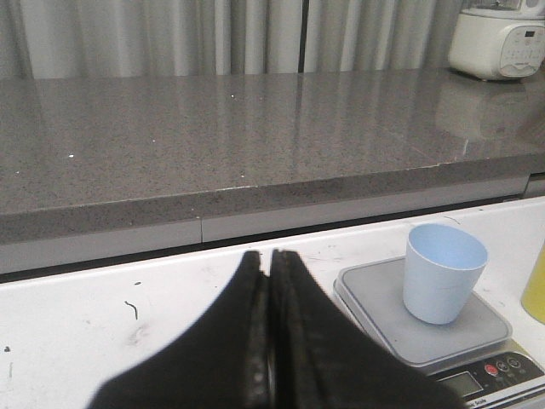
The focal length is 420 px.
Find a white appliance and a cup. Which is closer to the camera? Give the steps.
White appliance: pixel (498, 40), depth ≈ 110.2 cm
Cup: pixel (455, 257), depth ≈ 43.2 cm
Depths: 43.2 < 110.2
Closer: cup
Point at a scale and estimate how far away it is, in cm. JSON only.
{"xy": [470, 354], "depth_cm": 41.1}
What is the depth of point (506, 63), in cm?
112.3
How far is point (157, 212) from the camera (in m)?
0.543
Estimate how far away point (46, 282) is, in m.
0.526
